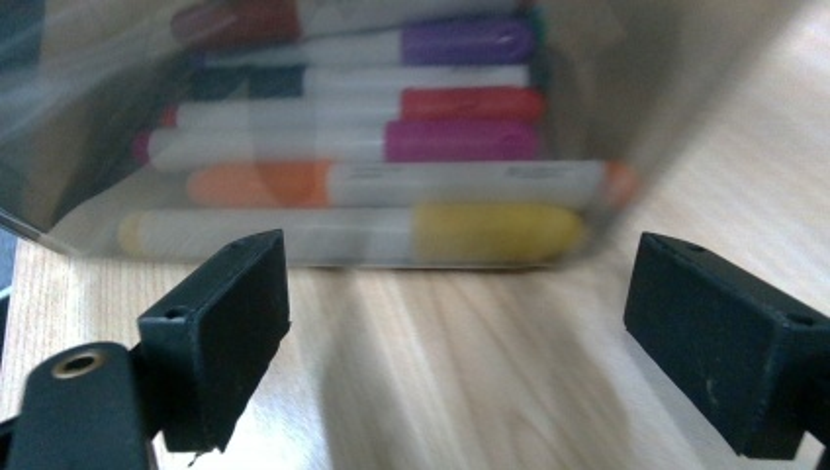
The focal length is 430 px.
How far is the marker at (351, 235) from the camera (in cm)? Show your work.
Actual size ≈ 1.5 cm
Opposite edges: (351, 210), (351, 261)
Apparent size = 261 - 210 = 51 px
Distance from the camera = focal length · actual size / apparent size = 430 · 1.5 / 51 = 12.6 cm
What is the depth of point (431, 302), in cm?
12.5
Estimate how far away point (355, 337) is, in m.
0.12
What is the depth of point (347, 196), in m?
0.13
